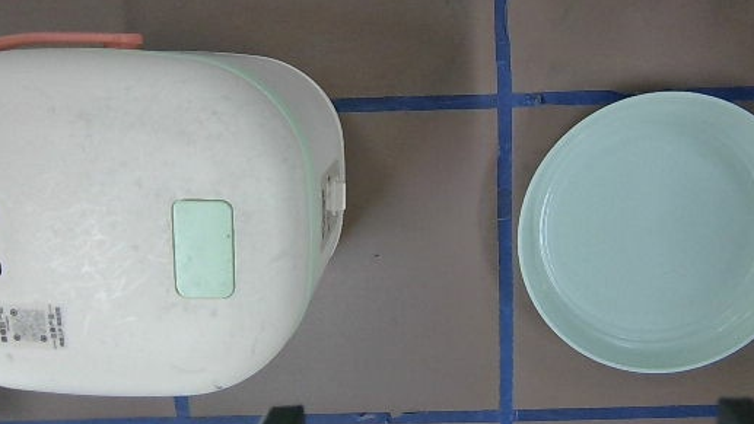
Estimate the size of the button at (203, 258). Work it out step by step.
Actual size ≈ 4.5 cm
Edge pixels: (203, 200), (203, 297)
Size in the image = 297 - 200 = 97 px
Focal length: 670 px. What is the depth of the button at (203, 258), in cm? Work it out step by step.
Distance = focal length * actual size / size in the image = 670 * 4.5 / 97 = 31.1 cm
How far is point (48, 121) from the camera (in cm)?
28.6
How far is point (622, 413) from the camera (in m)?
0.51
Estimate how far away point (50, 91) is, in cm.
28.6
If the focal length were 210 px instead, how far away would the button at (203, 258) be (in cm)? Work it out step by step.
Distance = focal length * actual size / size in the image = 210 * 4.5 / 97 = 9.7 cm
